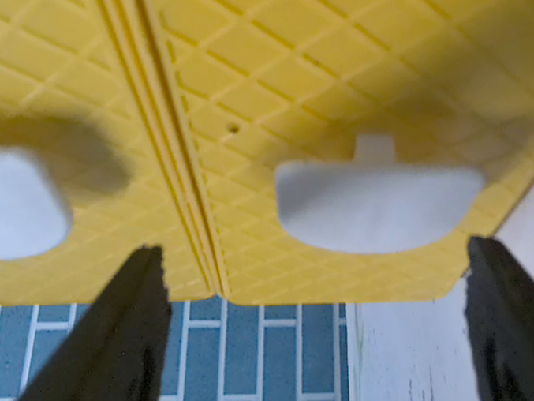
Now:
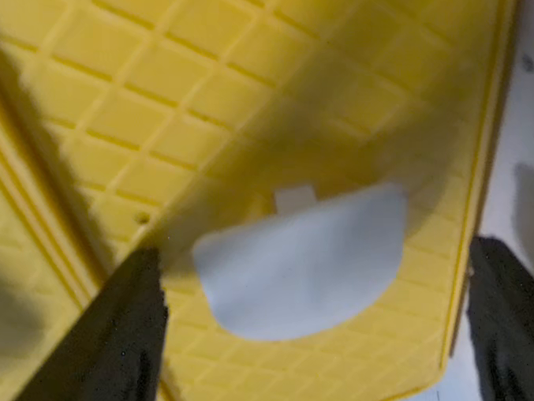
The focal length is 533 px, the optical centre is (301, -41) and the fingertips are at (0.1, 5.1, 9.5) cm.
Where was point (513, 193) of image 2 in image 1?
out of view
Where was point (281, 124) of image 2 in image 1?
[384, 83]
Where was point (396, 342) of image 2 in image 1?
[418, 265]
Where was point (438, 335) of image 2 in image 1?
[458, 269]
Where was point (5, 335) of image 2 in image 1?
[98, 176]
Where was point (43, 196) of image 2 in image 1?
[158, 89]
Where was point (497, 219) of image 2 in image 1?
out of view
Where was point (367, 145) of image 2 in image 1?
[457, 116]
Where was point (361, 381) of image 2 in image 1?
[377, 285]
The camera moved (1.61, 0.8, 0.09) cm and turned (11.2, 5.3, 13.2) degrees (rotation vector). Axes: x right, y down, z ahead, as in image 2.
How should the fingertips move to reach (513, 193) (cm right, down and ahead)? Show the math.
Same point in image 1: out of view, so can't triangulate
Depth by eye ~ 9.8 cm
Right of the camera ~ 3.9 cm
Down from the camera ~ 4.0 cm
From the fingertips = (right, down, depth) - fingertips = (3.9, 4.0, 9.8) - (0.1, 5.1, 9.5) = (3.8, -1.1, 0.3) cm
If I closed now, would that point be between the fingertips? maybe
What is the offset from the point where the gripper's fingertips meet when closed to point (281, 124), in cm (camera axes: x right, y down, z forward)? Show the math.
Same point in image 1: (384, 83)
Lens distortion: small
Corrected for the turn = (384, 83) rotated by (-11.2, -5.3, -13.2) degrees = (378, 178)
Parallax in x = 378 - 281 = 97 px
Pixels from centre = 378 - 301 = 77 px
Depth = (focal length * move right - pixels from centre * move ahead) / parallax = (533 * 1.61 - 77 * 0.09) / 97 = (858.13 - 6.93) / 97 = 851.2 / 97 = 8.8 cm
Right of the camera ~ -0.3 cm
Down from the camera ~ 2.5 cm
From the fingertips = (right, down, depth) - fingertips = (-0.3, 2.5, 8.8) - (0.1, 5.1, 9.5) = (-0.4, -2.6, -0.7) cm
If I closed now, would that point be between the fingertips? no
